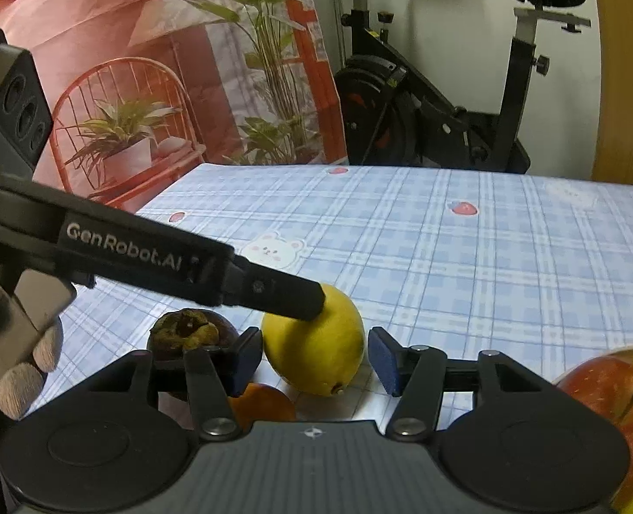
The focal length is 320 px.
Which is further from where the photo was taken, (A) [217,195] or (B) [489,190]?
(A) [217,195]

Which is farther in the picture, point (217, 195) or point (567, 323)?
point (217, 195)

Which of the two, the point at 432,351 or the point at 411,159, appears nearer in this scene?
the point at 432,351

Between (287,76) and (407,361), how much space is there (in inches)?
40.69

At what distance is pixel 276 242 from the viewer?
1.008ft

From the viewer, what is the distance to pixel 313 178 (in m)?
0.407

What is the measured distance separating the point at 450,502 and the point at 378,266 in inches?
8.56

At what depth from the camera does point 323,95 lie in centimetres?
101.8

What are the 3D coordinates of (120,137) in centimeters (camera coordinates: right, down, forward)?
(-52.4, -31.9, 70.9)

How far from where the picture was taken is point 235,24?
74.7 cm

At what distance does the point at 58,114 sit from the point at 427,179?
858mm

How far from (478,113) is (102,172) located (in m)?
1.072

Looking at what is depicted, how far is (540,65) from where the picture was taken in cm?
55.5

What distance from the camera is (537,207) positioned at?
0.851 feet

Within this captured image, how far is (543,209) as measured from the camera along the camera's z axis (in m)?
0.255

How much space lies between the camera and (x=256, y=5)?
75.0cm

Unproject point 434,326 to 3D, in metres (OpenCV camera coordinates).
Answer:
(0.075, 0.044, 0.193)

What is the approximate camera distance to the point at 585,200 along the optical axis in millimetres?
249

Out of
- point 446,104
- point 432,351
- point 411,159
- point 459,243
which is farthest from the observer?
point 411,159

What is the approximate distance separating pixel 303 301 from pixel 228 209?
11.39 inches

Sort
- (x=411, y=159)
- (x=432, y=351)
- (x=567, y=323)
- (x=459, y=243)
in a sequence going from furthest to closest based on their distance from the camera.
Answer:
1. (x=411, y=159)
2. (x=459, y=243)
3. (x=567, y=323)
4. (x=432, y=351)

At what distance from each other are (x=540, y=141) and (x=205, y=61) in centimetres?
112.6

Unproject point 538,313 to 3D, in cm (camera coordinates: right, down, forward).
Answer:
(14.7, 3.7, 17.5)
